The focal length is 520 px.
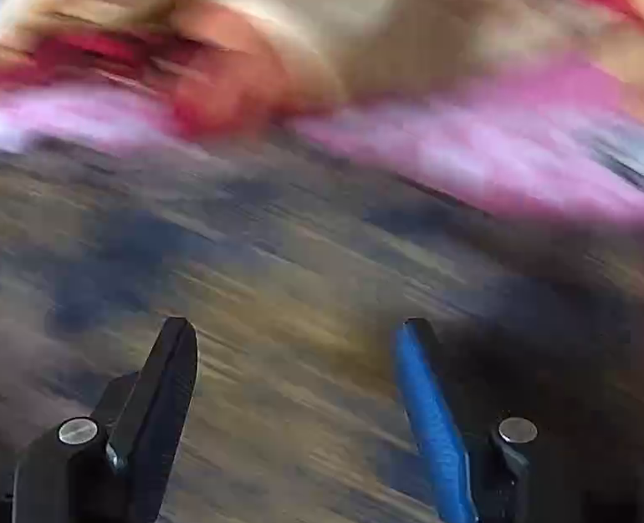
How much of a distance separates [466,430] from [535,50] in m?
0.235

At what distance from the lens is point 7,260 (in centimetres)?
19.8

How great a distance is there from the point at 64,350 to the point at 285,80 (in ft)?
0.492

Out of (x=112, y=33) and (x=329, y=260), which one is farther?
(x=112, y=33)

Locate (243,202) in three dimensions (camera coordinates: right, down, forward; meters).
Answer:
(-0.030, -0.022, 0.193)

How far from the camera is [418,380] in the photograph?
0.101 meters

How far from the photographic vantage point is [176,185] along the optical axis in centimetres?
20.5

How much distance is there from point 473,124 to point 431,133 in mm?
22

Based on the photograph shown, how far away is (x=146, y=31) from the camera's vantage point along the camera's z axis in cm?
25.1

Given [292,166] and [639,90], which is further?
[639,90]

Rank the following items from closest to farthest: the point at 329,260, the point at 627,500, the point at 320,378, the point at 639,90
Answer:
the point at 627,500
the point at 320,378
the point at 329,260
the point at 639,90

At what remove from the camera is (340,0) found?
223mm

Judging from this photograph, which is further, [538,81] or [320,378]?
[538,81]

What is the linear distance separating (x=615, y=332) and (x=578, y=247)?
0.036 meters

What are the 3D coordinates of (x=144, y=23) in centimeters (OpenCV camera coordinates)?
(-9.8, -13.1, 25.2)

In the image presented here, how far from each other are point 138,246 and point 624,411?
18.6 cm

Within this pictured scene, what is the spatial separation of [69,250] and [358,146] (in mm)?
131

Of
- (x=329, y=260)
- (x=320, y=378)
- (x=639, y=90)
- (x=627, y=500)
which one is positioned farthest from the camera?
(x=639, y=90)

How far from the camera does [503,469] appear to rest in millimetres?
76

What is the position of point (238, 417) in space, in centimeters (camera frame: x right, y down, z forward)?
(-2.5, 4.9, 15.4)

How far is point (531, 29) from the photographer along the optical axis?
0.805 feet

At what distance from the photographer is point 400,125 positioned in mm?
225

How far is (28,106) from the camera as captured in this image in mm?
261
